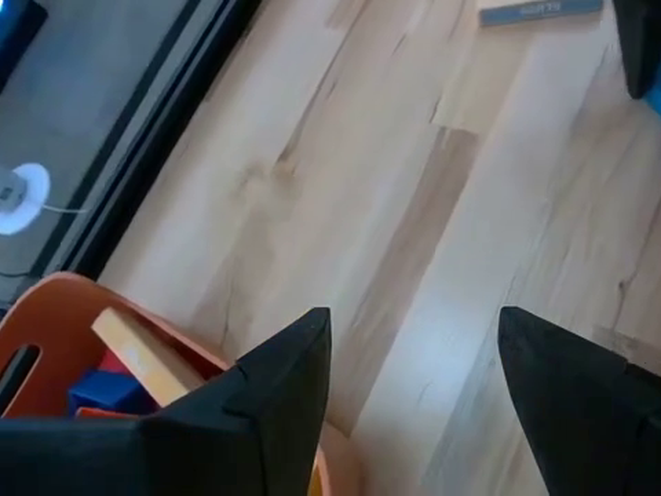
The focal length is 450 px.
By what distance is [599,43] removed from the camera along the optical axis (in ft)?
0.826

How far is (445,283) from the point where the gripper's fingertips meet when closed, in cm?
14.2

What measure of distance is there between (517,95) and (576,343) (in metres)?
0.225

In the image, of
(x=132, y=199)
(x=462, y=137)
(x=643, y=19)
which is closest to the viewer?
(x=643, y=19)

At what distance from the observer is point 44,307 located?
253 millimetres

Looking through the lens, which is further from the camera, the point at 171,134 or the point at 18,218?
the point at 18,218

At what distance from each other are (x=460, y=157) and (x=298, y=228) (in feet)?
0.365

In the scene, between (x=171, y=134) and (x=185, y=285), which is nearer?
(x=185, y=285)

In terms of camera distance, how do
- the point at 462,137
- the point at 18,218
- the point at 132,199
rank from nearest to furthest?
1. the point at 462,137
2. the point at 132,199
3. the point at 18,218

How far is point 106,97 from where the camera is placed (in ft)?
5.954

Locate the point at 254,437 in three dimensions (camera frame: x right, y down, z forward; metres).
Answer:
(-0.010, 0.024, 0.058)

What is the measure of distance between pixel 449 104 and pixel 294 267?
143 mm

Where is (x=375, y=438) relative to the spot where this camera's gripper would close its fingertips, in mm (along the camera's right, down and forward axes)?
(3, 80, 124)

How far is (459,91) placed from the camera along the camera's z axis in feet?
0.915

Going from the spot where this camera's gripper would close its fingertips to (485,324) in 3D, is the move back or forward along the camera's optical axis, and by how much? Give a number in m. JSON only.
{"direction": "forward", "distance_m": 0.120}

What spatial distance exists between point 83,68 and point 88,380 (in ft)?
6.804

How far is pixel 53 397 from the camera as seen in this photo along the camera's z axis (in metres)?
0.275

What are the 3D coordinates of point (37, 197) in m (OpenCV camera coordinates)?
(-1.091, -0.188, 1.772)

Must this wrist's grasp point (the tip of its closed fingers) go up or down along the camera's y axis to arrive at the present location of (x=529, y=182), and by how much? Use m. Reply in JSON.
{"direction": "up", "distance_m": 0.057}

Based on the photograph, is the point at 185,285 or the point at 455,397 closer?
the point at 455,397

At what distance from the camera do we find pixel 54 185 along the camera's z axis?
5.781 ft

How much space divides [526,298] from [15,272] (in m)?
1.915

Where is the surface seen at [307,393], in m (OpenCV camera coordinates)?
(-0.004, 0.027, 0.082)

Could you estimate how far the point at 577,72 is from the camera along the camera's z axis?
251mm

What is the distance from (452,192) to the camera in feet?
0.850

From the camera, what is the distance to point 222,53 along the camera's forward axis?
36.8cm

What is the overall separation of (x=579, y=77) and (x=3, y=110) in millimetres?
2443
